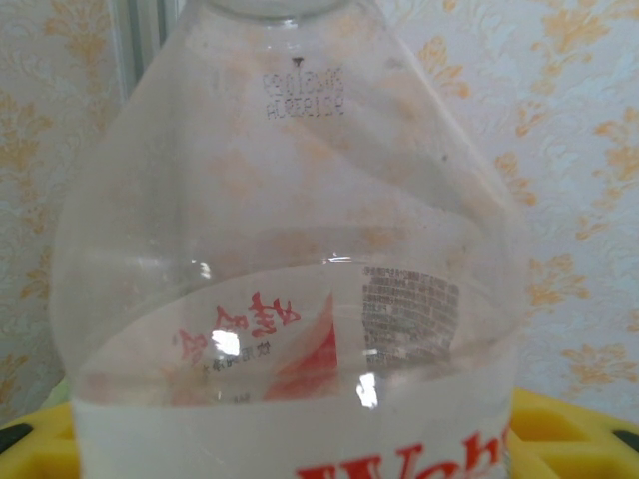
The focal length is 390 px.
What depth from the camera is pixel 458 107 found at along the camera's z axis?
27.0 cm

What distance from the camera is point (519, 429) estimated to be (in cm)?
6.9

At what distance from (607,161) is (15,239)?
0.410 m

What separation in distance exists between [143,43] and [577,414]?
34.5 cm

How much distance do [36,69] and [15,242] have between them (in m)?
0.122

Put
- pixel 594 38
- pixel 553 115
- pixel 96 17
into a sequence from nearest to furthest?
pixel 594 38
pixel 553 115
pixel 96 17

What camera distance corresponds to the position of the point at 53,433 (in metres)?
0.062

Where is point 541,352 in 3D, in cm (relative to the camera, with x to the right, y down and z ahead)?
(20.3, 10.0, 34.7)

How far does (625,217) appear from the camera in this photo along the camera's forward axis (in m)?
0.267

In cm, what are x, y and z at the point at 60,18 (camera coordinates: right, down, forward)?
(-16.8, -14.6, 25.6)

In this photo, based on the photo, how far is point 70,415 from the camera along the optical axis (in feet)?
0.222

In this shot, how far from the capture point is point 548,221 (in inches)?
11.31

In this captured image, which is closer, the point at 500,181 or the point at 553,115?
the point at 553,115

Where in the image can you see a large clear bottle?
[300, 230]

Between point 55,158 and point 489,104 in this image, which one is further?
point 55,158

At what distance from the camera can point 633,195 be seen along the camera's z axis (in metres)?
0.258

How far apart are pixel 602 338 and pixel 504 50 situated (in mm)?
244

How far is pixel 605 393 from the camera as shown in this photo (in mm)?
344
